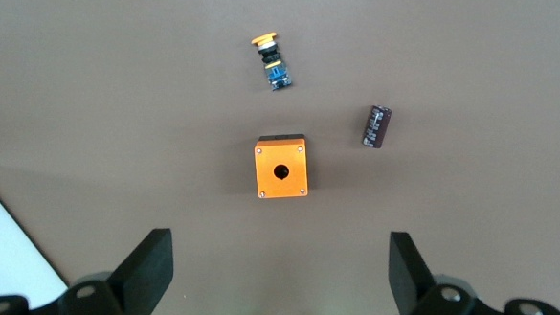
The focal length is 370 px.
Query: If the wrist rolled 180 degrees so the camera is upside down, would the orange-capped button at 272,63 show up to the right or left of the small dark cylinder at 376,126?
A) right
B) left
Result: A
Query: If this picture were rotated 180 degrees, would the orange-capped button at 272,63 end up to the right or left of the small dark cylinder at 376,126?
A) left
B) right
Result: B
